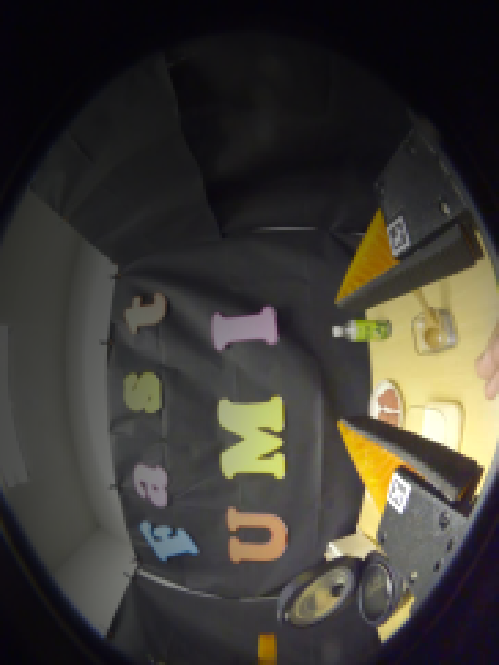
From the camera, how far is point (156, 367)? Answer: 928 mm
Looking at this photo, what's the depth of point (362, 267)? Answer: 105 mm
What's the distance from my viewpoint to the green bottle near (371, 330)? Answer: 532 mm
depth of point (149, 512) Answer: 705 mm
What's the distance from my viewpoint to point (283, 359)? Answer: 860 mm
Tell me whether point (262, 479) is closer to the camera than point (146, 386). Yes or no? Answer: yes
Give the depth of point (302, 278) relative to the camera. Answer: 906 mm
